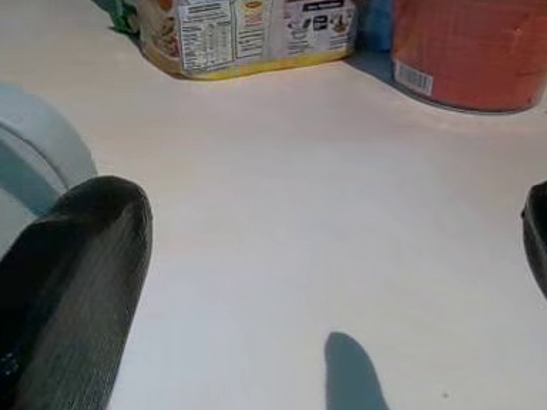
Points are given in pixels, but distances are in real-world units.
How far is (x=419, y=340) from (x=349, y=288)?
32 millimetres

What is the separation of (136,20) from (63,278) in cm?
38.6

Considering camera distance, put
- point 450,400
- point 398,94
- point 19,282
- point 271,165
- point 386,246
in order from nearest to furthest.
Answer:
point 19,282 → point 450,400 → point 386,246 → point 271,165 → point 398,94

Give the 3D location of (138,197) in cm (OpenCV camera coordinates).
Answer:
(-2.3, -0.1, 9.9)

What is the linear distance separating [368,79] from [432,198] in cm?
14.7

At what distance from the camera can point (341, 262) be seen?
0.223 metres

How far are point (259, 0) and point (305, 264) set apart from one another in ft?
0.663

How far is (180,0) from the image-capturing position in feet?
1.103

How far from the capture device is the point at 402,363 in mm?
183

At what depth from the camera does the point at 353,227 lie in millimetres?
243

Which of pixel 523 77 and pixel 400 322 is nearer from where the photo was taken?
pixel 400 322

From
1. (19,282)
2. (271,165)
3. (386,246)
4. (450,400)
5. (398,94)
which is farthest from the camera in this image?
(398,94)

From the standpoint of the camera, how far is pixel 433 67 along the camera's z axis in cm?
34.2

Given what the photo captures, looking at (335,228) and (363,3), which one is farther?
(363,3)

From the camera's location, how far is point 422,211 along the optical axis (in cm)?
25.5

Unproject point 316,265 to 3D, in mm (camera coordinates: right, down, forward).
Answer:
(17, 23, 222)

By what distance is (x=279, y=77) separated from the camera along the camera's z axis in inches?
14.97

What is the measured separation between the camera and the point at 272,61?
1.260ft

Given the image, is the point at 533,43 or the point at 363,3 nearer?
the point at 533,43

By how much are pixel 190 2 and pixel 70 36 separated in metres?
0.138

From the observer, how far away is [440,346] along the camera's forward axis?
189mm

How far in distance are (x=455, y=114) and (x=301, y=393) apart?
22.9 cm

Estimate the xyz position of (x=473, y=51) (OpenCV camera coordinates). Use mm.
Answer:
(116, -88, 324)
